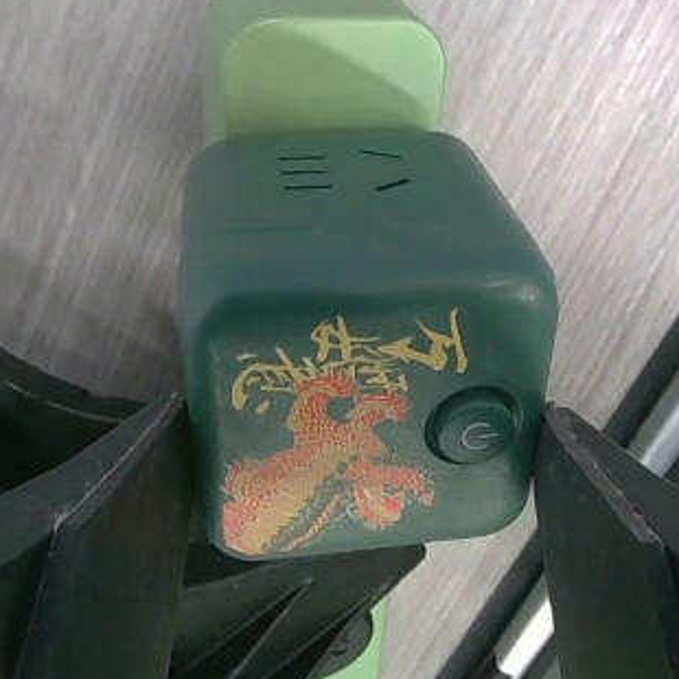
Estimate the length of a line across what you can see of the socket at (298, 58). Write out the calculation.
Real span: about 4.5 cm
Edges: (207, 64), (441, 50)
Span in the image = sqrt((441 - 207)^2 + (64 - 50)^2) = 234 px
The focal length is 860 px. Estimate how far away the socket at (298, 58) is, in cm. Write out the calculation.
Depth = focal length * real span / span in the image = 860 * 4.5 / 234 = 16.5 cm
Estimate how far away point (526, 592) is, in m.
0.312
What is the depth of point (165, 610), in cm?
11.3
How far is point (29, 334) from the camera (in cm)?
27.2
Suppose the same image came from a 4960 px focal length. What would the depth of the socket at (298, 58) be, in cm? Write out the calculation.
Depth = focal length * real span / span in the image = 4960 * 4.5 / 234 = 95.4 cm
